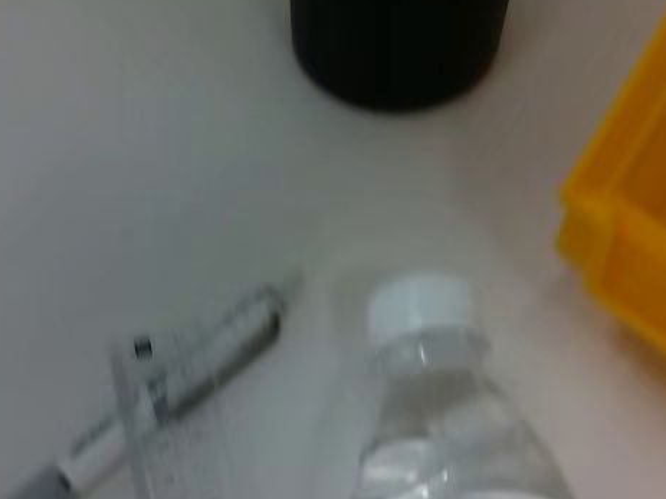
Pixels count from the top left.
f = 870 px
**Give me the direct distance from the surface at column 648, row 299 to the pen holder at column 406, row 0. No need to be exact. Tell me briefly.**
About 118 millimeters, straight-line.

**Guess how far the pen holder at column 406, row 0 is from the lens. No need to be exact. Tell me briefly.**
Roughly 280 millimeters.

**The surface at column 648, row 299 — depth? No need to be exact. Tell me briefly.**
It's roughly 240 millimeters from the lens.

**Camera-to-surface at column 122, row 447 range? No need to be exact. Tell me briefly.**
It's 254 millimeters away.

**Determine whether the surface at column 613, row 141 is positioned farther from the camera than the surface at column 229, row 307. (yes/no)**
no

